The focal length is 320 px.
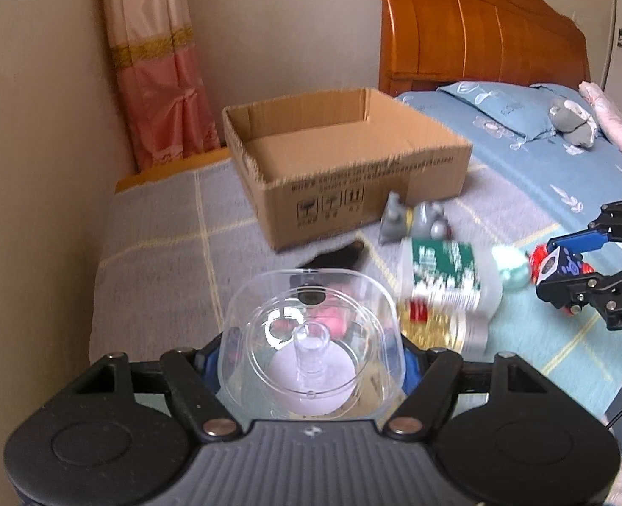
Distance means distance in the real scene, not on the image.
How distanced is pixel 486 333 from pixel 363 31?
123.7 centimetres

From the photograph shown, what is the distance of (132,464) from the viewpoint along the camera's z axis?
42 mm

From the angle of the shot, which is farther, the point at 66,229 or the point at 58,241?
the point at 66,229

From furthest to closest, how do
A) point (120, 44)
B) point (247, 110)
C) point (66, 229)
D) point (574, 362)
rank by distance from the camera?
1. point (120, 44)
2. point (247, 110)
3. point (66, 229)
4. point (574, 362)

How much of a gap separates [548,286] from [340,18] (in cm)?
119.2

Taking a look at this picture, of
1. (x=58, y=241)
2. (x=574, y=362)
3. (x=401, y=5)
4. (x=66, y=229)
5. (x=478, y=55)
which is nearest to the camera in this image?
(x=574, y=362)

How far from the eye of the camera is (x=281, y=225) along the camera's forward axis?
0.283 meters

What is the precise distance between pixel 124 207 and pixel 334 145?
1.010ft

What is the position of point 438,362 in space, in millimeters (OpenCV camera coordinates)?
(39, 34, 88)

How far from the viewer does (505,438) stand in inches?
1.89

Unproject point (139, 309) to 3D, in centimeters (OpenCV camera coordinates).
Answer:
(-15.6, 5.1, 25.4)

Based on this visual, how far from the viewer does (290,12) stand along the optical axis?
88.9 centimetres

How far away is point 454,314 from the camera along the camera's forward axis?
0.664 feet

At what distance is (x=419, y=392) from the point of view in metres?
0.071

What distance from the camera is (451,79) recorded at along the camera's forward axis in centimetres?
105.1

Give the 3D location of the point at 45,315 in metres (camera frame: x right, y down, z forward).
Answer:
(-0.285, 0.065, 0.244)

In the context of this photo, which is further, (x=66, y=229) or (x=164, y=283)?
(x=66, y=229)

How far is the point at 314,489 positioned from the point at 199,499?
0.019 meters

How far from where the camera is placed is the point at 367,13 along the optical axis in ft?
3.136

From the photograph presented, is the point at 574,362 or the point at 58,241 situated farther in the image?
the point at 58,241

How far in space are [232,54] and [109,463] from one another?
3.859ft

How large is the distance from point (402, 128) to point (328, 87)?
85.8cm

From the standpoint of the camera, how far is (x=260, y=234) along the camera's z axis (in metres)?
0.326
